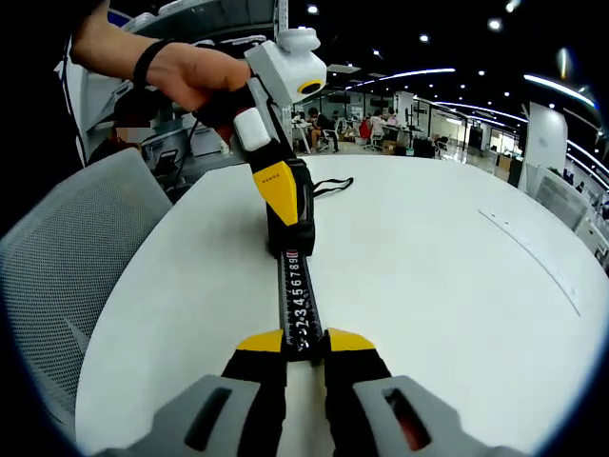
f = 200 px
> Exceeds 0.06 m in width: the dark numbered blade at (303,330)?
no
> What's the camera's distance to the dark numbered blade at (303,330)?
0.116 m
